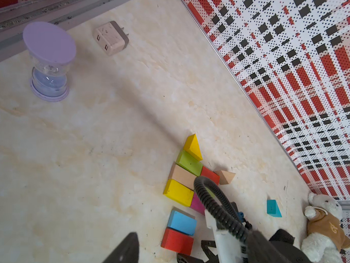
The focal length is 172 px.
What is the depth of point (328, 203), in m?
0.726
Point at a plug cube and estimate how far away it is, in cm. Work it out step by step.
Pixel: (112, 37)
Edges: (99, 46), (122, 29)
Apparent size = sqrt((122 - 99)^2 + (46 - 29)^2) = 29 px
Physical size ≈ 5.1 cm
Distance = focal length * physical size / apparent size = 172 * 5.1 / 29 = 30.2 cm
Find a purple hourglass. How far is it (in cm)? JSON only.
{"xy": [48, 62], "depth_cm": 17.7}
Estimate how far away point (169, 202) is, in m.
0.336
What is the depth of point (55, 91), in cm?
23.8
